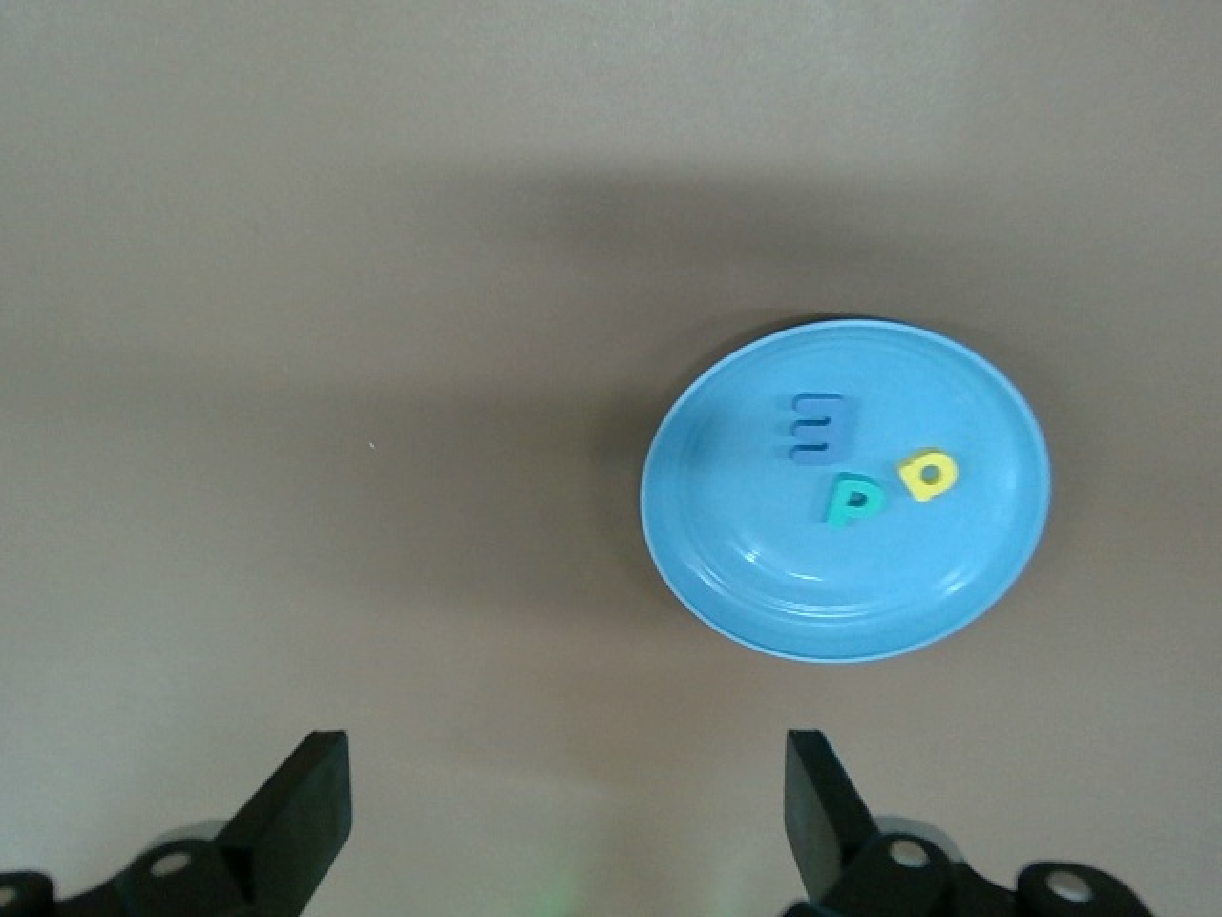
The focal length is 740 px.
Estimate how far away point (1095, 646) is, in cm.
41.7
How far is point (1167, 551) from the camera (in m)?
0.387
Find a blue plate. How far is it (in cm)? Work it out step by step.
Position in the image: (846, 486)
Edge pixels: (642, 490), (1049, 490)
Size in pixels = 1049 - 642 = 407 px
Actual size ~ 19.5 cm
Distance = focal length * actual size / size in pixels = 740 * 19.5 / 407 = 35.5 cm
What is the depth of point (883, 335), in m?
0.338
